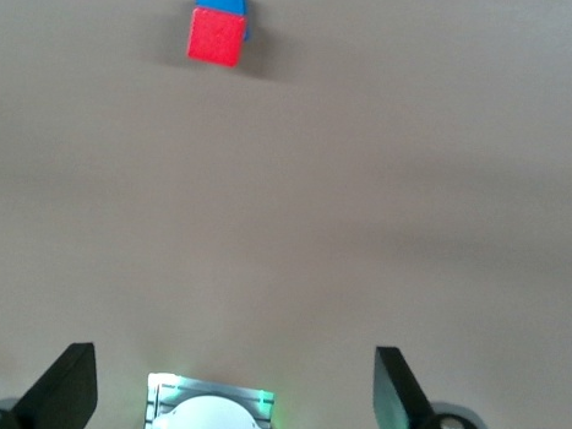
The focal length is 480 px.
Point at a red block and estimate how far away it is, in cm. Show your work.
Pixel: (214, 30)
Edge pixels: (190, 31), (242, 42)
Apparent span = √((242 - 190)² + (42 - 31)²) = 53 px
Actual span ≈ 5.2 cm
Depth = focal length × actual span / apparent span = 480 × 5.2 / 53 = 47.1 cm
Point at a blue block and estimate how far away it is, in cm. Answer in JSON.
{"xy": [228, 3], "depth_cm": 50.0}
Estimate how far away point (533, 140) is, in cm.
58.3
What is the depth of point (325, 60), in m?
0.56
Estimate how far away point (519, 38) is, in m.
0.54
